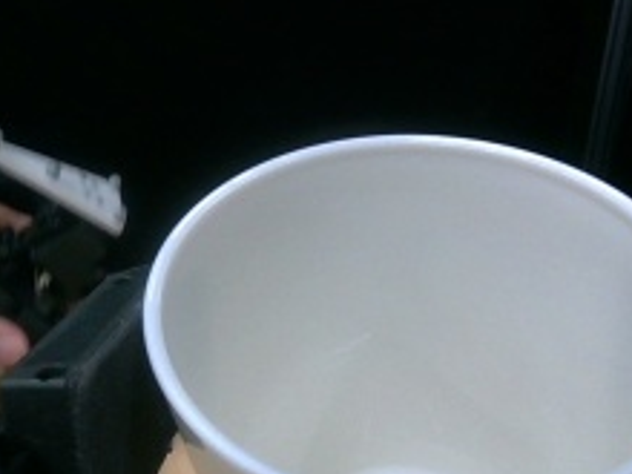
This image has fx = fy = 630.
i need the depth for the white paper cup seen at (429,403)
About 14.5 cm
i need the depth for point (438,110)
About 119.1 cm
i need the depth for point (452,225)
About 11.9 cm
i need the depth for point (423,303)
About 13.2 cm
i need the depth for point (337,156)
About 10.8 cm
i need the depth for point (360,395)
About 14.4 cm
